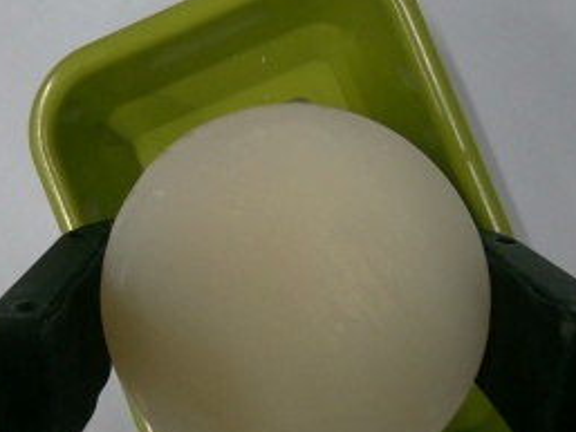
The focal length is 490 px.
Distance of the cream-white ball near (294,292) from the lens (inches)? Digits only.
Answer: 2.8
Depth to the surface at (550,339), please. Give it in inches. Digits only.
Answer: 2.8
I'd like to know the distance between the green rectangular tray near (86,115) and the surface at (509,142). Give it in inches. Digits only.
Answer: 4.5
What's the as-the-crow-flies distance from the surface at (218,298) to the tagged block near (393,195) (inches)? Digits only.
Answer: no tagged block visible
